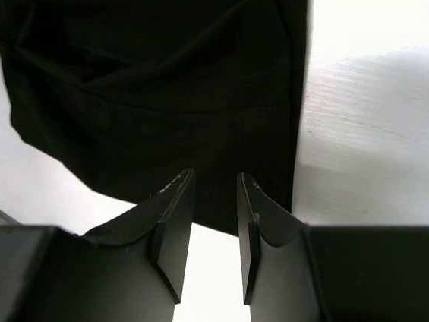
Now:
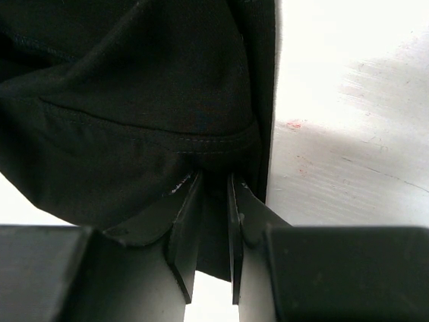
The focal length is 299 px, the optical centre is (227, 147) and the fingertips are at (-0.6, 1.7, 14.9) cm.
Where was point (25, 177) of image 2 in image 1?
[85, 167]
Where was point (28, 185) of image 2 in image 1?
[87, 174]
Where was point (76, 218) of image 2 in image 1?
[128, 196]
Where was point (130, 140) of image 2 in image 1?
[184, 126]
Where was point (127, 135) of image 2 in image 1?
[183, 122]
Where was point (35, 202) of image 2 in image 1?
[92, 186]
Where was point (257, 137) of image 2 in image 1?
[288, 112]
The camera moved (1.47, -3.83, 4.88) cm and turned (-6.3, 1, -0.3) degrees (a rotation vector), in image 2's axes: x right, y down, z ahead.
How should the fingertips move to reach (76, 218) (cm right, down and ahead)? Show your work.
In image 1: (128, 196)
Lens distortion: small
Without the rotation = (128, 196) rotated by (6.3, -1, 0.3) degrees = (123, 162)
Parallax in y = 162 - 218 = -56 px
Pixels from centre = 162 - 147 = 15 px
Depth = (focal length × move down - pixels from centre × move ahead) / parallax = (299 × (-3.83) - 15 × 4.88) / (-56) = (-1145.17 - 73.2) / (-56) = -1218.37 / (-56) = 21.8 cm
Right of the camera ≈ -11.2 cm
Down from the camera ≈ 5.2 cm
Offset = (right, down, depth) - fingertips = (-11.2, 5.2, 21.8) - (-0.6, 1.7, 14.9) = (-10.6, 3.5, 6.9) cm
Is that point where the fingertips would close? no
